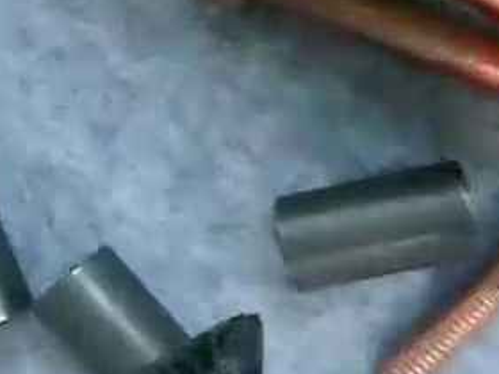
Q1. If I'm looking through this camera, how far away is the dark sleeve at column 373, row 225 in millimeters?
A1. 132 mm from the camera.

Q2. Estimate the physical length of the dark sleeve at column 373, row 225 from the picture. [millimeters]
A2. 33 mm end to end.

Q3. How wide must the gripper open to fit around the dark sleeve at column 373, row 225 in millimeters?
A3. roughly 17 mm

